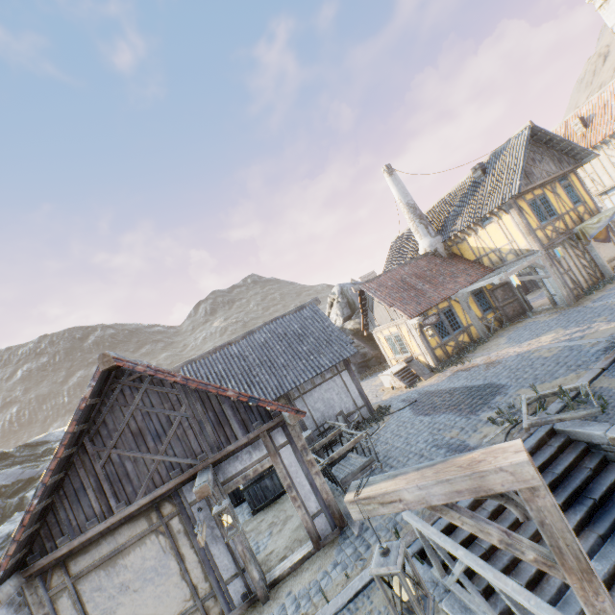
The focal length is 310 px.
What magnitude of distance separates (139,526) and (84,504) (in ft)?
3.89

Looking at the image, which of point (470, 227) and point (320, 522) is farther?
point (470, 227)

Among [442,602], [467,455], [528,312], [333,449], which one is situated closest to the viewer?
[467,455]

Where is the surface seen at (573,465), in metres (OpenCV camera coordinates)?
(5.54, 3.30, 6.41)

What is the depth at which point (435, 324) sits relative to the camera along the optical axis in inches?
634

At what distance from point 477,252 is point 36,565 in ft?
68.7

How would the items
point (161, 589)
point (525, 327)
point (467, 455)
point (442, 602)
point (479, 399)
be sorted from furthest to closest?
point (525, 327)
point (479, 399)
point (161, 589)
point (442, 602)
point (467, 455)

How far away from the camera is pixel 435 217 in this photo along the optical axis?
21.4 meters

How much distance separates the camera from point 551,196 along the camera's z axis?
16.1 metres

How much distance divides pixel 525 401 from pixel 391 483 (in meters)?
7.85

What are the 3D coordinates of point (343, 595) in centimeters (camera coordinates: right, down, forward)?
(65, 517, 553)

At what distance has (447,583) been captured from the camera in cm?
460

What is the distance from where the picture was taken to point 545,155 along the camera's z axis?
16.4m

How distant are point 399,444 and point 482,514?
4.14 metres

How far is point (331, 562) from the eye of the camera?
654 centimetres

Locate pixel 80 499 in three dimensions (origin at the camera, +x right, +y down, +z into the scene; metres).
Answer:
(-4.45, 3.76, 6.03)

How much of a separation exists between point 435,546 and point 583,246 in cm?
1815

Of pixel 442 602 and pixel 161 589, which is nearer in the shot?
pixel 442 602

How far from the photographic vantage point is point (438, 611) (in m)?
4.51

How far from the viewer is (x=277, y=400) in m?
12.8

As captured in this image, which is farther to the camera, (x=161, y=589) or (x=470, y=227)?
(x=470, y=227)

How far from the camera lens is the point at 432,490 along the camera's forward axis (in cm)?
238

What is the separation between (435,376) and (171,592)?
12.6 meters
